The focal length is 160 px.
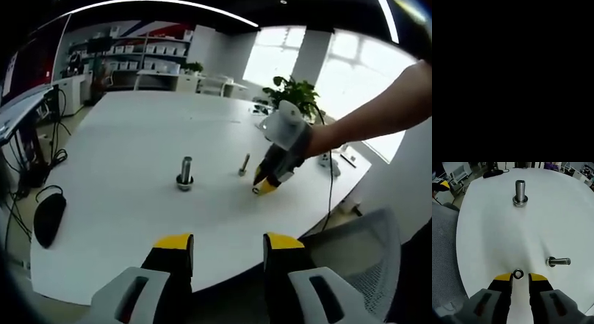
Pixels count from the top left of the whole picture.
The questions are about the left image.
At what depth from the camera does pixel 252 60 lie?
11.558 ft

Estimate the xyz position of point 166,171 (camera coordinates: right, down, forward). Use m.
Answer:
(-0.112, 0.023, 0.338)

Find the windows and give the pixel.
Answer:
(334, 68)

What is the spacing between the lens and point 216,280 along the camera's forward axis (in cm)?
17.2

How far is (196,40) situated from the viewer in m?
3.925

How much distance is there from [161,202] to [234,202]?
14.6cm

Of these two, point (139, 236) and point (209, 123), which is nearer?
point (139, 236)

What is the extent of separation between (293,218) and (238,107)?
3.084ft

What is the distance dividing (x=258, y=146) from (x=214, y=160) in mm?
235

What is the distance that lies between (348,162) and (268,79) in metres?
3.101

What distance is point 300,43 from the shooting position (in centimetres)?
219.3

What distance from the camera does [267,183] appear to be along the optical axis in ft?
1.026

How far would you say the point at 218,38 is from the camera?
4.115 metres

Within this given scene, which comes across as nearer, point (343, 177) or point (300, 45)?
point (343, 177)

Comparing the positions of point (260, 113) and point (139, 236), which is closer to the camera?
point (139, 236)

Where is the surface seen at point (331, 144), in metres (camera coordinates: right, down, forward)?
(0.218, -0.035, 0.234)

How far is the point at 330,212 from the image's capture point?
0.340 meters

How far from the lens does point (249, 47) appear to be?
350.5 centimetres
